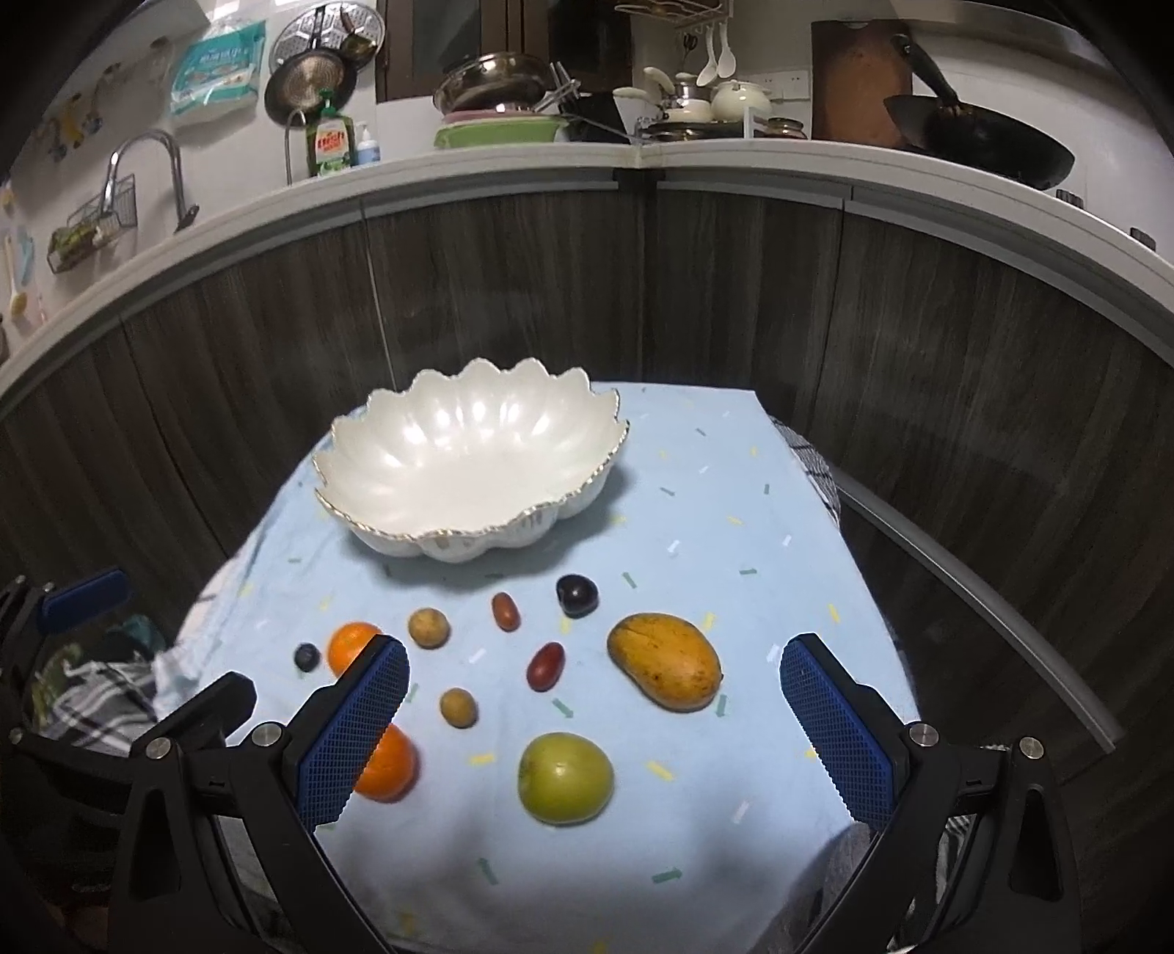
Operator: I need to know which is nearer the camera, the mango at pixel (662,650) or the white bowl.
Robot: The mango
Operator: need width of the mango at pixel (662,650)
Roughly is fine.
Robot: Around 2 inches
Operator: How much distance separates the camera from the blue cloth? Roughly is fine.
Robot: Around 15 inches
Operator: Give me the depth of the green apple. Roughly is fine.
Robot: Around 7 inches
